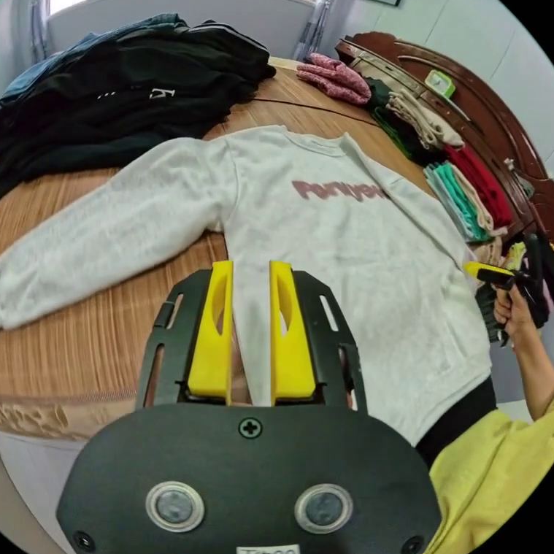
> What's the depth of point (106, 141) in this frame, in inches?
The depth is 14.0 inches.
> Which one is closer to the lens, point (270, 104) or point (376, 341), in this image?
I'd say point (376, 341).
> What's the depth to point (351, 185), in inches?
Depth: 23.4 inches.
> How far are point (106, 141) and point (270, 104) from each other, in inches?
Just about 26.5 inches.
> camera to point (163, 137) distance pls
Answer in inches.
16.3 inches from the camera.
> How far is point (249, 280) from point (351, 185), in inches?
That's roughly 18.3 inches.
